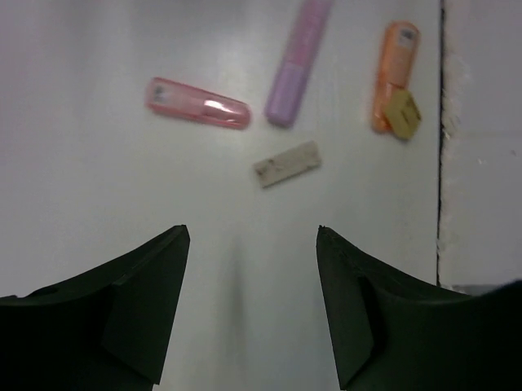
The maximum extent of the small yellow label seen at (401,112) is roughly 3.6 cm.
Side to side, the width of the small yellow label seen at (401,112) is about 2.4 cm.
